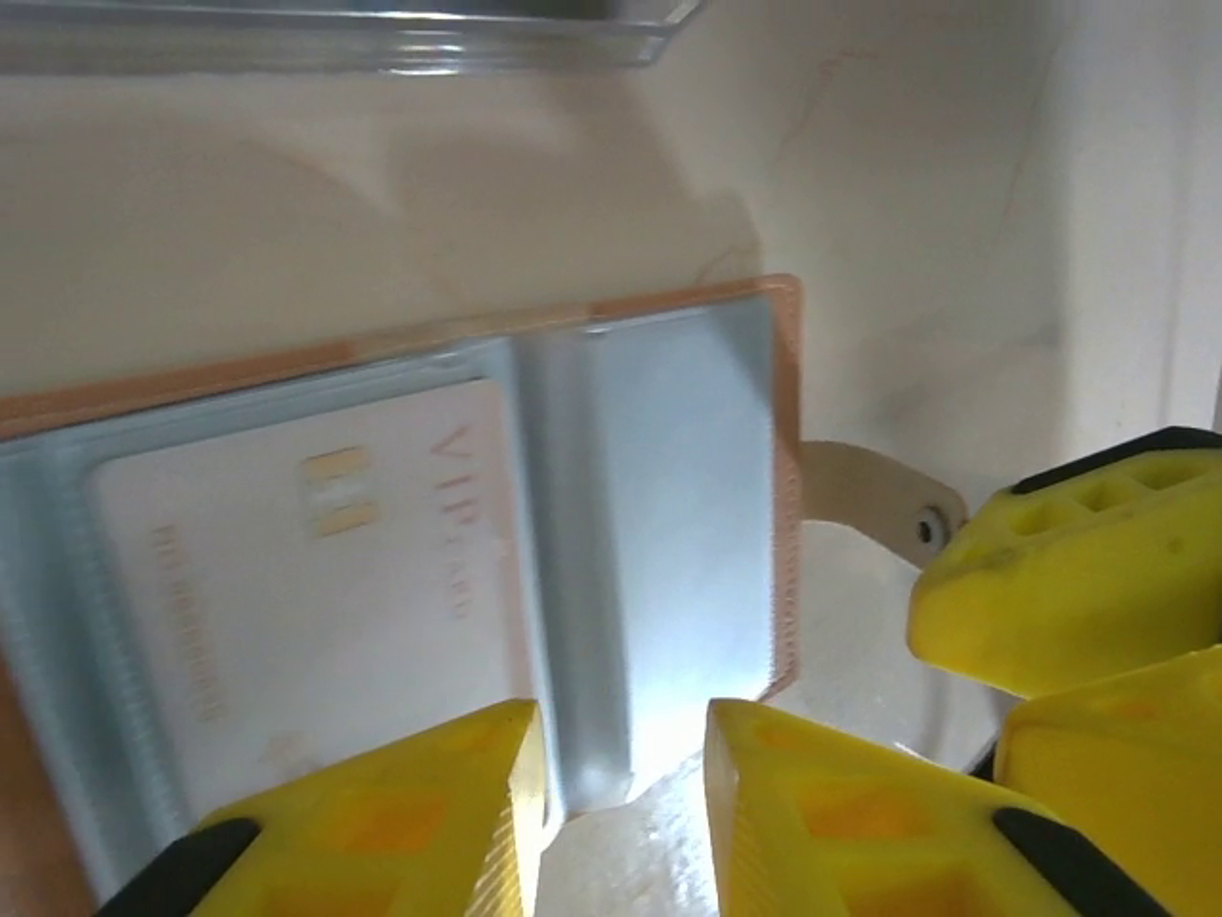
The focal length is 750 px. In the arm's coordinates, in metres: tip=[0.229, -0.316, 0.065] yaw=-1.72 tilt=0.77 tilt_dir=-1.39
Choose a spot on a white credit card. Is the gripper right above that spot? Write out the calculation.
White credit card: pixel (319, 574)
Where the gripper would land: (468, 638)
Error right in the image ≈ -0.022 m
Error up in the image ≈ 0.017 m
Image right, in the arm's axes = (cos(yaw), sin(yaw)) = (cos(-1.72), sin(-1.72)) = (-0.149, -0.989)
Image up, in the arm's axes = (-sin(yaw), cos(yaw)) = (0.989, -0.149)
Move = error right × image right + error up × image up = -0.022 × (-0.149, -0.989) + 0.017 × (0.989, -0.149) = (0.020, 0.019) m
Goal = tip + move = (0.229, -0.316) + (0.020, 0.019) = (0.249, -0.297) m
Distance to move = √(0.020² + 0.019²) = 0.028 m
Lined up (within 0.02 m)? 0.028 ≥ 0.02, so no
